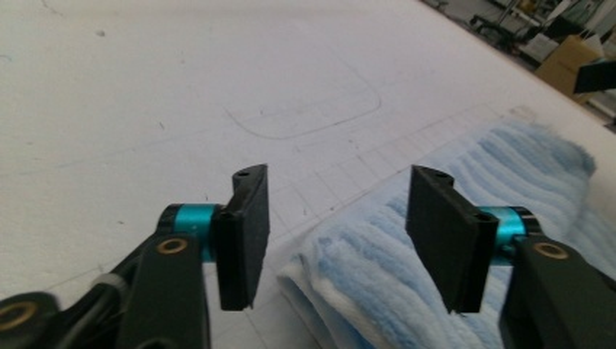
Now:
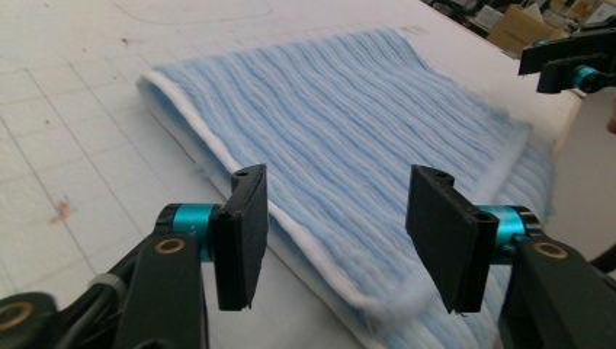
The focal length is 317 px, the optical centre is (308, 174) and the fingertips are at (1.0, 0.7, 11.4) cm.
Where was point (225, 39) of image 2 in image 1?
[347, 157]
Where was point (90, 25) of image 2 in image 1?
[206, 151]
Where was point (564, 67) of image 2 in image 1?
out of view
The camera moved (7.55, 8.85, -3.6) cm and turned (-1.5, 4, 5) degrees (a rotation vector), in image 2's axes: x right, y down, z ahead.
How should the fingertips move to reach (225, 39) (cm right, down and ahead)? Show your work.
Same point in image 1: (347, 157)
Lens distortion: small
Without the rotation = (347, 157) rotated by (1.5, -4, -5) degrees = (323, 146)
Disparity in y = 146 - 39 = 107 px
Pixels from centre = 146 - 174 = -28 px
Depth = (focal length · move down - pixels from centre · move ahead) / disparity = (317 · 8.85 - (-28) · (-3.6)) / 107 = (2805.45 - 100.8) / 107 = 2704.65 / 107 = 25.3 cm
Right of the camera = (x - centre x) · depth / focal length = (225 - 308) · 25.3 / 317 = -6.6 cm
Down from the camera = (y - centre y) · depth / focal length = (39 - 174) · 25.3 / 317 = -10.8 cm
From the fingertips = (right, down, depth) - fingertips = (-6.6, -10.8, 25.3) - (1.0, 0.7, 11.4) = (-7.6, -11.5, 13.9) cm
Is that point where the fingertips would close? no
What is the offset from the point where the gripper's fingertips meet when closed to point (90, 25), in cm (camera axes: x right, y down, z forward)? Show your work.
Same point in image 1: (206, 151)
Lens distortion: small
Without the rotation = (206, 151) rotated by (1.5, -4, -5) degrees = (179, 152)
Disparity in y = 152 - 25 = 127 px
Pixels from centre = 152 - 174 = -22 px
Depth = (focal length · move down - pixels from centre · move ahead) / disparity = (317 · 8.85 - (-22) · (-3.6)) / 127 = (2805.45 - 79.2) / 127 = 2726.25 / 127 = 21.5 cm
Right of the camera ≈ -15.0 cm
Down from the camera ≈ -10.2 cm
From the fingertips = (right, down, depth) - fingertips = (-15.0, -10.2, 21.5) - (1.0, 0.7, 11.4) = (-16.0, -10.9, 10.1) cm
Is that point where the fingertips would close? no
